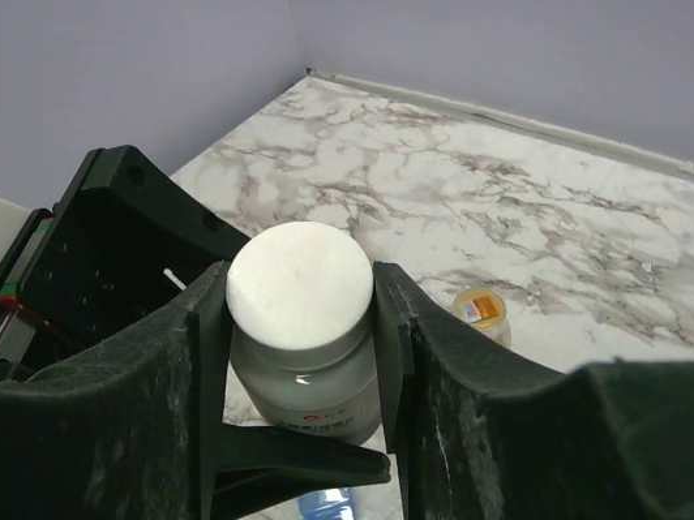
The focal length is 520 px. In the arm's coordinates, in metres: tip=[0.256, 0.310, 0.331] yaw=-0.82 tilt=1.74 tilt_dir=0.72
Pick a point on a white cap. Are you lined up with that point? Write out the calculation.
White cap: at (300, 282)
Where the gripper would land if it went straight down: (303, 272)
Offset right in the image ~ 0.002 m
Offset up in the image ~ -0.013 m
Image right, in the arm's axes = (cos(yaw), sin(yaw)) = (cos(-0.82), sin(-0.82)) = (0.682, -0.731)
Image up, in the arm's axes = (-sin(yaw), cos(yaw)) = (0.731, 0.682)
Move = offset right * image right + offset up * image up = 0.002 * (0.682, -0.731) + (-0.013) * (0.731, 0.682) = (-0.008, -0.010) m
Goal = tip + move = (0.256, 0.310) + (-0.008, -0.010) = (0.248, 0.300) m
Distance to move = sqrt((-0.008)**2 + (-0.010)**2) = 0.013 m
Lined up (within 0.02 m)? 0.013 < 0.02, so yes
